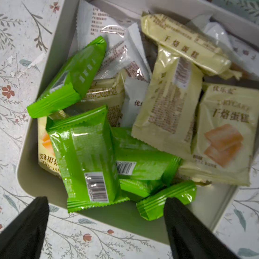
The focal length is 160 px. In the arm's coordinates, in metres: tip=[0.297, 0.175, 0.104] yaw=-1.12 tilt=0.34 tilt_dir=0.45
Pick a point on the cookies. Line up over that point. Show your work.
Cookies: pixel (167, 104)
Spot straight below the gripper: (108, 183)
Gap right in the picture ≈ 0.044 m
Gap up in the picture ≈ 0.054 m
Picture right, in the arm's axes = (cos(yaw), sin(yaw)) = (cos(-1.12), sin(-1.12)) = (0.436, -0.900)
Picture up, in the arm's axes = (-sin(yaw), cos(yaw)) = (0.900, 0.436)
Move = gap right × picture right + gap up × picture up = 0.044 × (0.436, -0.900) + 0.054 × (0.900, 0.436) = (0.068, -0.016) m
Target = tip + move = (0.297, 0.175) + (0.068, -0.016) = (0.365, 0.159) m
Distance to move = √(0.068² + (-0.016)²) = 0.070 m
Lined up to begin with (within 0.02 m)? 0.070 ≥ 0.02, so no
